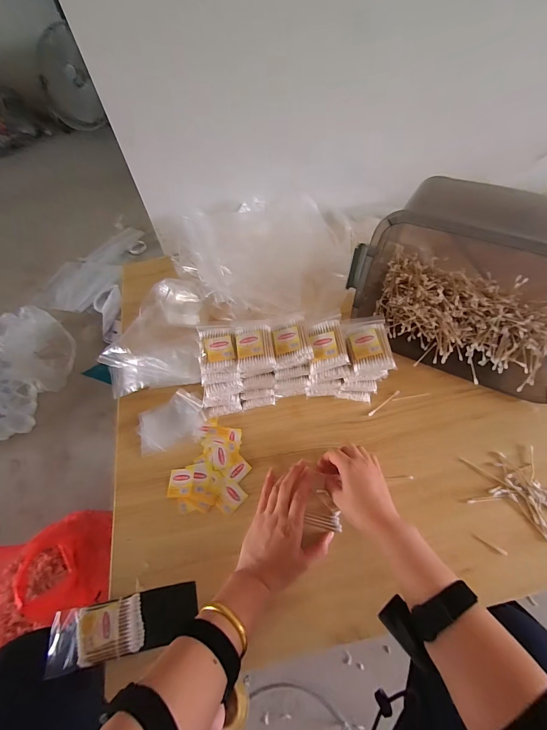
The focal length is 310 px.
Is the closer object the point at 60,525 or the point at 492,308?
the point at 492,308

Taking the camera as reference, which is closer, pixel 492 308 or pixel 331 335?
pixel 331 335

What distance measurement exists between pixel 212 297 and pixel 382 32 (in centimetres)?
64.6

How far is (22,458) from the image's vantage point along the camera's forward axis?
108.5cm

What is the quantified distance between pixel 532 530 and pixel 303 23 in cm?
100.5

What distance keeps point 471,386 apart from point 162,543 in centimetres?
56.2

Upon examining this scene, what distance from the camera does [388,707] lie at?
1.515ft

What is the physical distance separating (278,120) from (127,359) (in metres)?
0.629

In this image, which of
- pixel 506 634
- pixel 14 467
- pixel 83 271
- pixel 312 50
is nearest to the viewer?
pixel 506 634

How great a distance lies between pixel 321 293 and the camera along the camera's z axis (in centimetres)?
62.0

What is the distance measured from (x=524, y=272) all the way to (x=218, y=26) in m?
0.772

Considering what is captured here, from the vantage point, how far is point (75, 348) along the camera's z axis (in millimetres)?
1307

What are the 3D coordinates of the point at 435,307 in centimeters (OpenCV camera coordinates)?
(30.4, -10.8, 58.3)

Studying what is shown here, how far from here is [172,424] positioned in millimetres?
540

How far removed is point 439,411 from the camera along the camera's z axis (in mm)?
532

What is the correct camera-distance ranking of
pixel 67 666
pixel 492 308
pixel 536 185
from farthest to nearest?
1. pixel 536 185
2. pixel 492 308
3. pixel 67 666

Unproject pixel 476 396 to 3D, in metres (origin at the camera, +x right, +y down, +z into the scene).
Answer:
(0.349, 0.055, 0.536)

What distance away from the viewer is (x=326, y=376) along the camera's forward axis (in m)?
0.470

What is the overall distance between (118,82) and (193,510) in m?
0.713

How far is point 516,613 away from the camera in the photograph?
0.394 meters

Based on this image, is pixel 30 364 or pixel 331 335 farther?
pixel 30 364

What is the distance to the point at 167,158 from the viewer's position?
637 mm

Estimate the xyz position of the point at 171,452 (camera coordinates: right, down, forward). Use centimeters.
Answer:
(-16.9, 14.6, 51.8)
